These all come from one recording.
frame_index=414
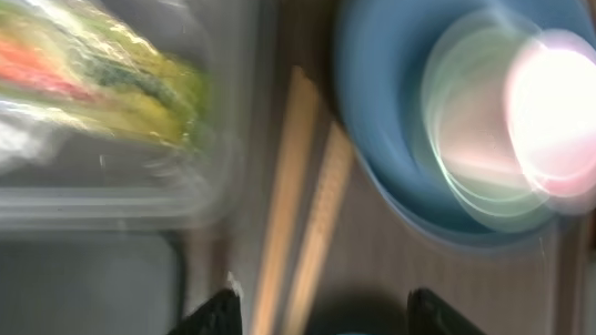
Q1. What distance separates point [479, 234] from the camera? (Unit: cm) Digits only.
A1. 21

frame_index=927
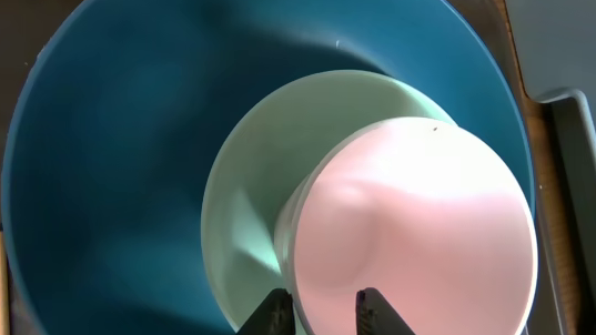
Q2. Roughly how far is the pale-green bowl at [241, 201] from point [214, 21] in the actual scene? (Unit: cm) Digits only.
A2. 8

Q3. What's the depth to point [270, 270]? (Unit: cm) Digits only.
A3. 14

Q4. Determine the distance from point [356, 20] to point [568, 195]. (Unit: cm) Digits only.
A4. 18

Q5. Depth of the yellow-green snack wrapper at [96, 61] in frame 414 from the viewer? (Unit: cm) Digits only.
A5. 18

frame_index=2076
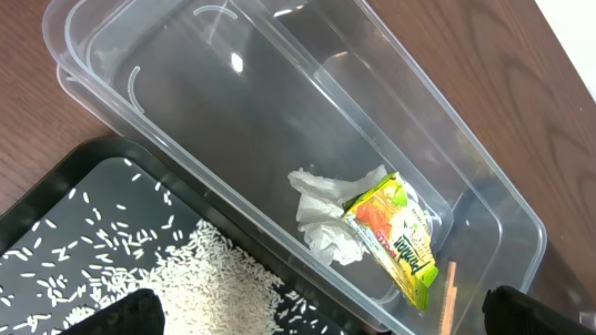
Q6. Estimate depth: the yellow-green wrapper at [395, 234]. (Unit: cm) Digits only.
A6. 29

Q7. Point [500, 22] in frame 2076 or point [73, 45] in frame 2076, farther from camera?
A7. point [500, 22] in frame 2076

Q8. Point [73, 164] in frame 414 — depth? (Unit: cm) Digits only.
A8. 20

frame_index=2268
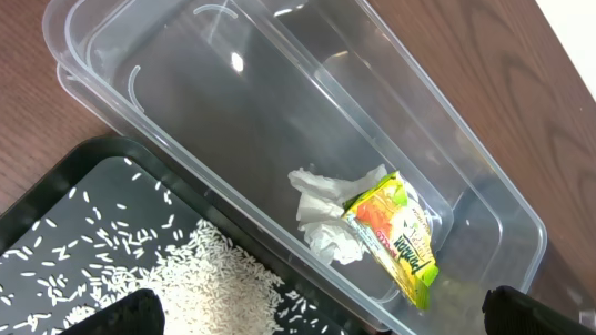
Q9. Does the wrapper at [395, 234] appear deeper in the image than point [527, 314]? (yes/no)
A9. yes

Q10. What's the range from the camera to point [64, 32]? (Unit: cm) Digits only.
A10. 24

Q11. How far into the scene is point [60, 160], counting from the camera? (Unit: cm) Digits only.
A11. 23

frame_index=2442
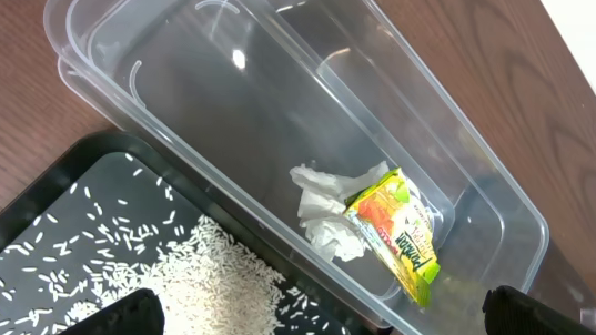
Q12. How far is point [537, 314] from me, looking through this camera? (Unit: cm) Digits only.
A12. 7

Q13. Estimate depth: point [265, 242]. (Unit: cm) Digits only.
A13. 28

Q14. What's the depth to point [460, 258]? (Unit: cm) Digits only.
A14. 31

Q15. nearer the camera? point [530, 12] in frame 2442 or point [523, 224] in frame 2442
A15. point [523, 224] in frame 2442

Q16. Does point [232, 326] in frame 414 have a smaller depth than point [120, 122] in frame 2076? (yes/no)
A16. yes

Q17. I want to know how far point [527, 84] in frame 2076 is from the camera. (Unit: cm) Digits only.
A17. 42

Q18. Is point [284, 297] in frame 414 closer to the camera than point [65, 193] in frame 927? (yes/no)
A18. no

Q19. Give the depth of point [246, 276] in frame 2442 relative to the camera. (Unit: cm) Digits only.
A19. 27

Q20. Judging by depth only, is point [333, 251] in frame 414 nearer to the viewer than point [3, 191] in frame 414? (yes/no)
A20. no

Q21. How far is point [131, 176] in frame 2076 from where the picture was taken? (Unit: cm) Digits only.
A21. 25

